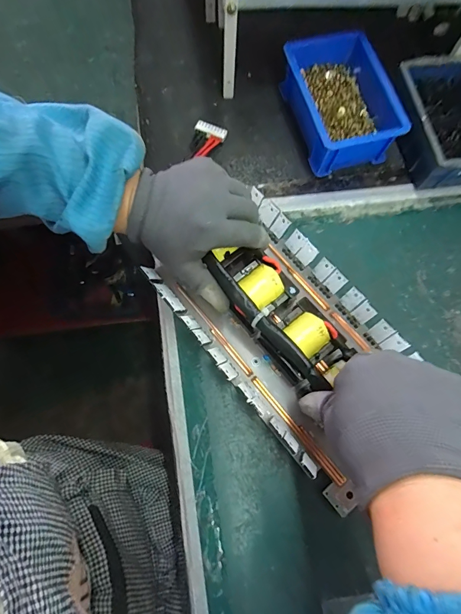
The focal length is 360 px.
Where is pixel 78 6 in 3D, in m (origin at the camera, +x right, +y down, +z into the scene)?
(-0.207, -0.408, 0.487)

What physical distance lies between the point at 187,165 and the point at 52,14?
38.3 centimetres

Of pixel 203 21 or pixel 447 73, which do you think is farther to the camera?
pixel 203 21

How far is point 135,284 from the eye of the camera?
0.854 m

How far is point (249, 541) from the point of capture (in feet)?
0.989

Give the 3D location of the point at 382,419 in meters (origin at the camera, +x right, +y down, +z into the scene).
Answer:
(0.087, 0.064, 0.205)

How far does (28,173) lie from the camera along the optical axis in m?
0.260

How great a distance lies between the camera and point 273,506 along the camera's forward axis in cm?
31.0

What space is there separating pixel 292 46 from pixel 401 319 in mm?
331

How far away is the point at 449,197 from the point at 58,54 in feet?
1.697

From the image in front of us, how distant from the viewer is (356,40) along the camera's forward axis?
16.27 inches

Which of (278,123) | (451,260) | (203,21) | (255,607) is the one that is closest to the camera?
(255,607)

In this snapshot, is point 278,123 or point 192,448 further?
point 278,123

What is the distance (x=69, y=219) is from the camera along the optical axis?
27.5 centimetres

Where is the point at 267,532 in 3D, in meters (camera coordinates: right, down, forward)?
(0.031, 0.192, 0.305)

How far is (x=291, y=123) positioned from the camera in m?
0.444

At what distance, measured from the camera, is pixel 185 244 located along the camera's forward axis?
29.8 cm

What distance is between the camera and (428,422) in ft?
0.651

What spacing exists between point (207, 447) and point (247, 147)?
33.8cm

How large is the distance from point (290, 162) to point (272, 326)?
0.758ft

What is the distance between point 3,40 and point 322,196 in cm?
44.3

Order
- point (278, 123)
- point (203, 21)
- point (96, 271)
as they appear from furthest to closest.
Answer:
point (96, 271), point (203, 21), point (278, 123)

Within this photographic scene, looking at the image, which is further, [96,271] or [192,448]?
[96,271]
